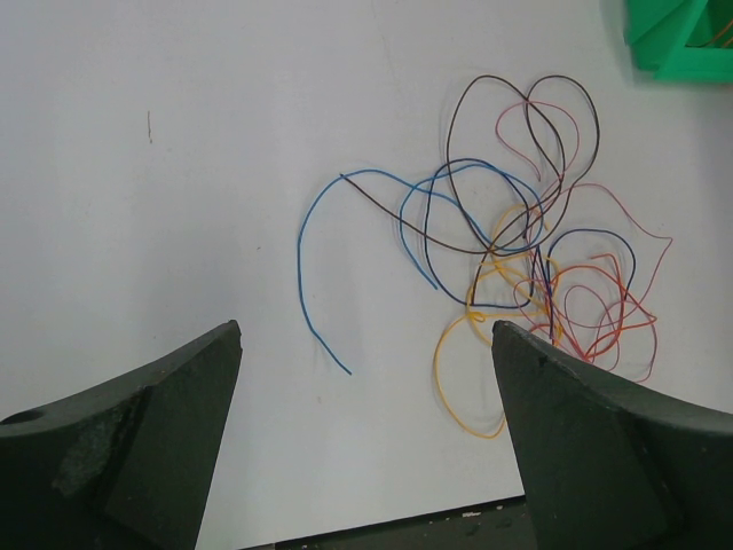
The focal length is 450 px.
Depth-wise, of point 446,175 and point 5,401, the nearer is point 5,401.
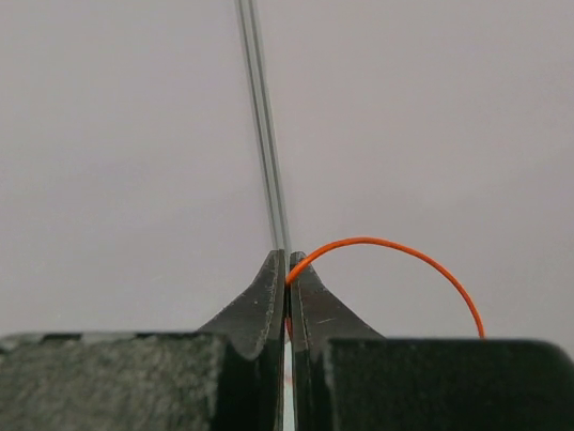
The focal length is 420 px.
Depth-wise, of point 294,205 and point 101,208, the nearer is point 101,208.
